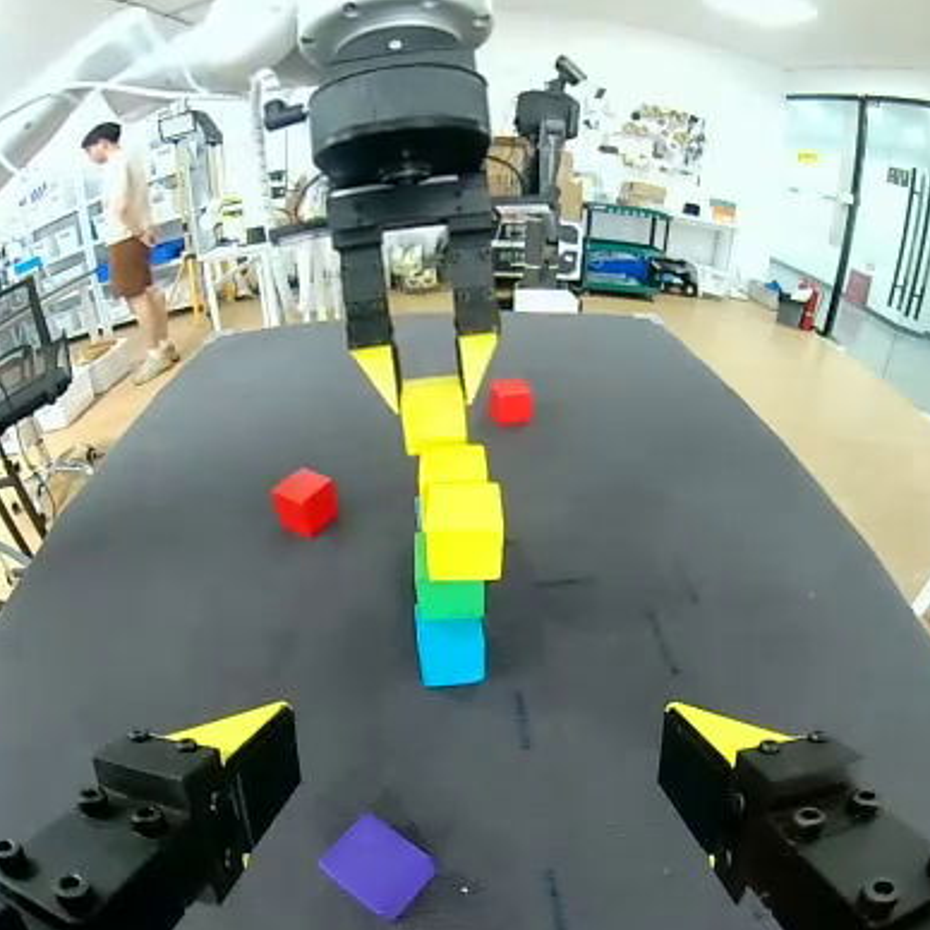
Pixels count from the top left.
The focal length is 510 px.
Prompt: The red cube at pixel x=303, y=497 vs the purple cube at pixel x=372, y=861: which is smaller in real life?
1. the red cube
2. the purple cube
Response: 2.

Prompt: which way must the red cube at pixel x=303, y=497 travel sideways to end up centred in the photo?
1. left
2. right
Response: 2.

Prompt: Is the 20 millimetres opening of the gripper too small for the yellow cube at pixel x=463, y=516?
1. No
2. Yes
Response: 2.

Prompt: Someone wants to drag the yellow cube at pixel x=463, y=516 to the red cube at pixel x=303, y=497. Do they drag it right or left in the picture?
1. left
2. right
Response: 1.

